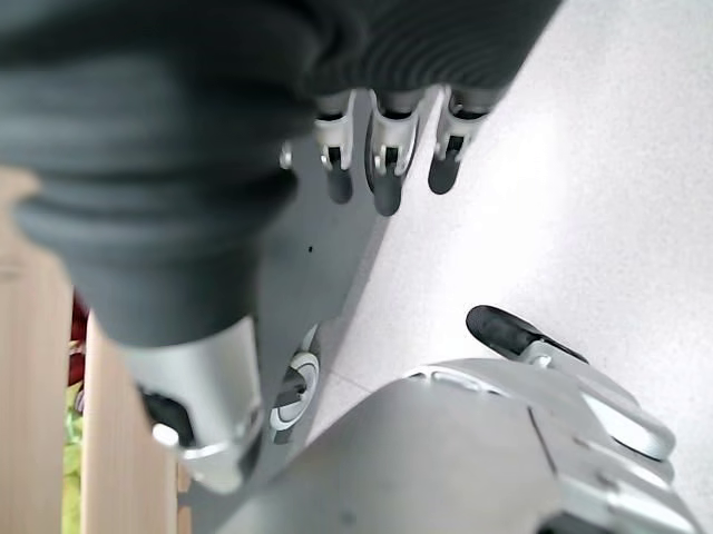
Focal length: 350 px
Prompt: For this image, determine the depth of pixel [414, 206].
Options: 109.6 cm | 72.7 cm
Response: 72.7 cm

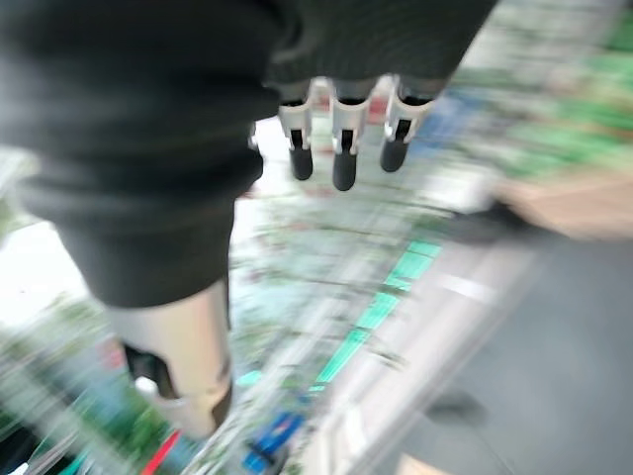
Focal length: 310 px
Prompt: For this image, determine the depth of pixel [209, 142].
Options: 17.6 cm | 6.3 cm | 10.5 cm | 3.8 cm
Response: 6.3 cm

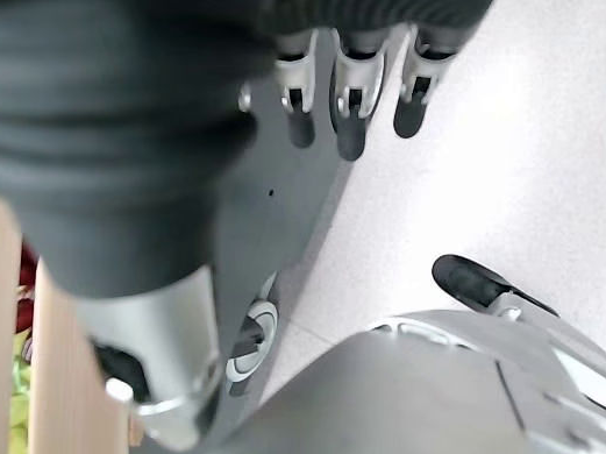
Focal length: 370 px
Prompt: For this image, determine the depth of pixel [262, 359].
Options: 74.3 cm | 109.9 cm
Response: 74.3 cm

